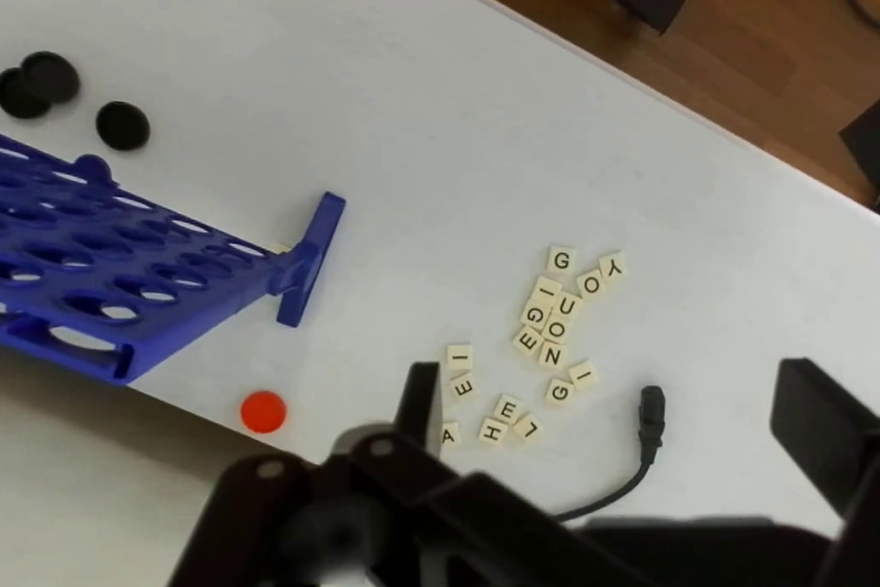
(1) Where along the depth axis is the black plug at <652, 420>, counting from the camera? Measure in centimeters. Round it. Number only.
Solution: 47
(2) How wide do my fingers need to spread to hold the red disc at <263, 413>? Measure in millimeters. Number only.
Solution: 35
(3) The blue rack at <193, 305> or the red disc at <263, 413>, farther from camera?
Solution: red disc
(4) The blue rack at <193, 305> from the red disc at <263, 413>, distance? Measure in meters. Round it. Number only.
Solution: 0.21
